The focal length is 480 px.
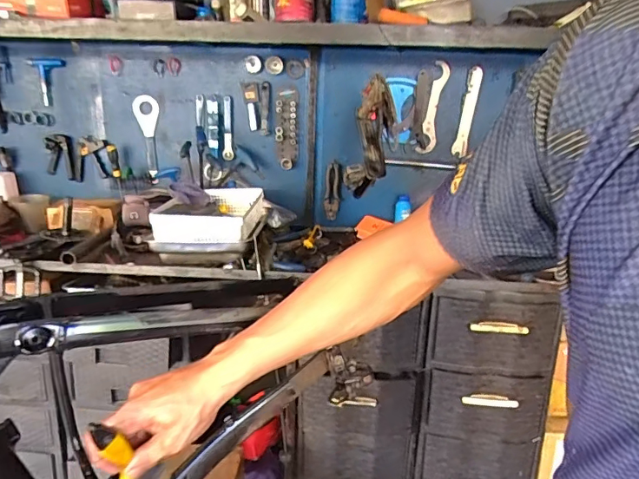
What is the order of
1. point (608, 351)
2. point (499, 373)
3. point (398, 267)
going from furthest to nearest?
point (499, 373), point (398, 267), point (608, 351)

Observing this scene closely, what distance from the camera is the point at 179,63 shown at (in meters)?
1.509

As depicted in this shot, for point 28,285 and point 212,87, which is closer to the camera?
point 28,285

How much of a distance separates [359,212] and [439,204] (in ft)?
3.770

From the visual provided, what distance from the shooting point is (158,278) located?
1.286 metres

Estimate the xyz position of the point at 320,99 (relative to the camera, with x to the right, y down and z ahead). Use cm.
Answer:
(0.4, -42.7, 146.9)

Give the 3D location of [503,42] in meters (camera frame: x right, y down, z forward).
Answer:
(0.465, -0.498, 1.223)

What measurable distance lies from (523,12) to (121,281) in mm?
1305

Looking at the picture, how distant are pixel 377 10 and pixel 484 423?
1118 millimetres

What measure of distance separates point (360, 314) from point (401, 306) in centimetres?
4.2

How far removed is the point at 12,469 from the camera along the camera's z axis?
47.8cm

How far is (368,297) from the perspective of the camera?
1.547 ft

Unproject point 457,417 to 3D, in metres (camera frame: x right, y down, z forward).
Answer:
(0.372, 0.479, 1.297)

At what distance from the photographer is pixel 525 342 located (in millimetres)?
1235

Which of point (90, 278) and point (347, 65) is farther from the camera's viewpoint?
point (347, 65)

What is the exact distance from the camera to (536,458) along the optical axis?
129.9 centimetres

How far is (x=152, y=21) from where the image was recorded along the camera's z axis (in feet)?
4.299

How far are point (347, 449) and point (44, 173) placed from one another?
1.275 metres

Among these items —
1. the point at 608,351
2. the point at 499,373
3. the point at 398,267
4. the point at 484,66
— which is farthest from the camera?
the point at 484,66

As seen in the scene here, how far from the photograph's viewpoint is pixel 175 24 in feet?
4.086

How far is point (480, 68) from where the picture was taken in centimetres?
140.0

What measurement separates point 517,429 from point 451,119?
89.8 cm

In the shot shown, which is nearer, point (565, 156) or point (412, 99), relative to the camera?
point (565, 156)
